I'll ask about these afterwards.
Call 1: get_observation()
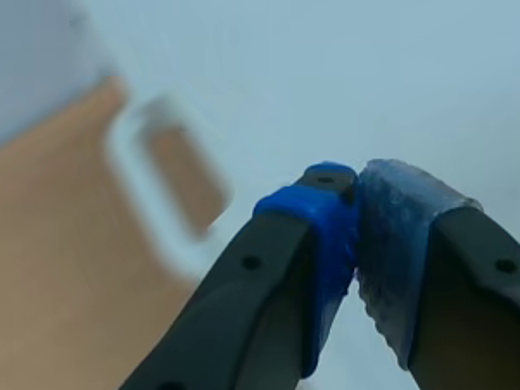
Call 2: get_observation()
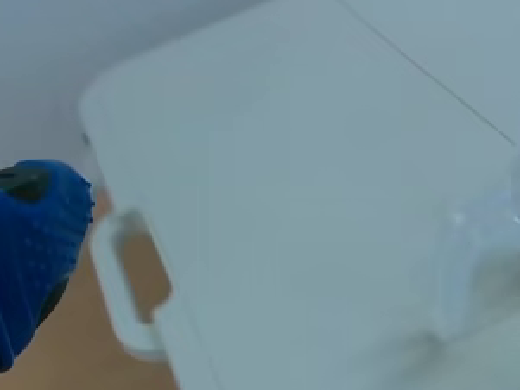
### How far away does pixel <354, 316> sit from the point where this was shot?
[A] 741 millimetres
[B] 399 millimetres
B

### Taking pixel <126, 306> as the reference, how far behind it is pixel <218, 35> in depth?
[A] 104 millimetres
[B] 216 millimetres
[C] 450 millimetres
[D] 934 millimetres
B

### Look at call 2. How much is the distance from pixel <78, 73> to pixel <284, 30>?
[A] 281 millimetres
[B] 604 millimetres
A

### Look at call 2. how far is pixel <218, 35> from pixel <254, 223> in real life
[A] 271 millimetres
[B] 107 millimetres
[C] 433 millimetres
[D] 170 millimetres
A

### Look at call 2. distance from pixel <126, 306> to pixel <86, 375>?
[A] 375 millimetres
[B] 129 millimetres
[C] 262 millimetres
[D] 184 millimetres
C

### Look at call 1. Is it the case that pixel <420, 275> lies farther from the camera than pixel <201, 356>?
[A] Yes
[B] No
A

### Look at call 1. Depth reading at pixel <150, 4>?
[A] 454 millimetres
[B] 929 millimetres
A

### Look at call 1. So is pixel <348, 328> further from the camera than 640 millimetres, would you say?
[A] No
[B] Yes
A

